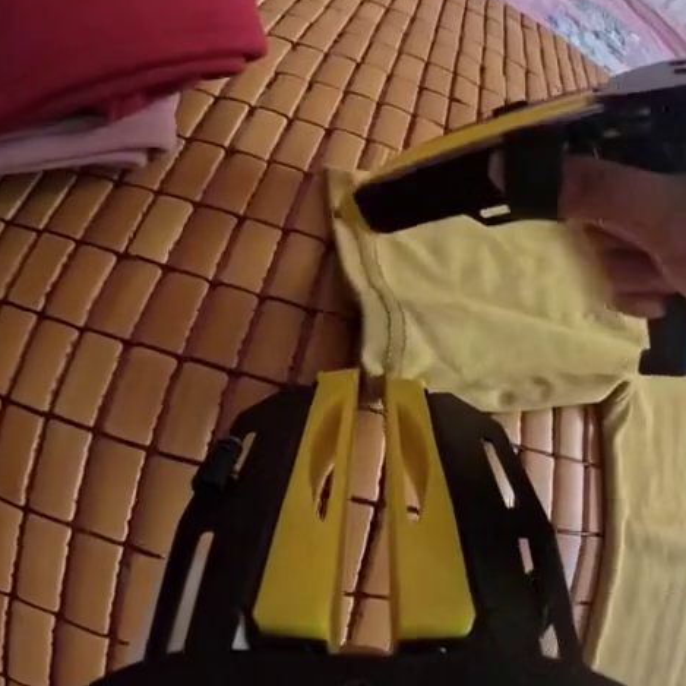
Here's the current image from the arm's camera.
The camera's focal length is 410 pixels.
Q1. The surface at x=285, y=13 is how far from the camera in mm? No need to be exact.
A1. 359

Q2. Estimate the true distance between the surface at x=66, y=283 and the surface at x=69, y=613. Answer in mm. No need to be exact.
A2. 183

Q3. In this picture, how far from the camera is the surface at x=66, y=283 in mm? No need to be exact.
A3. 215

Q4. So how far away from us is the surface at x=362, y=508 in this picture in mm? No need to be exact.
A4. 214

Q5. Please tell me the depth of the surface at x=38, y=499 as seen from the camera. Answer in mm. No need to be exact.
A5. 173

Q6. Give the depth of the surface at x=500, y=304 relative to the camera. Answer in mm. No need to be exact.
A6. 284

Q7. The surface at x=508, y=386 to the surface at x=285, y=13, how far in mm? No need to be exact.
A7. 428

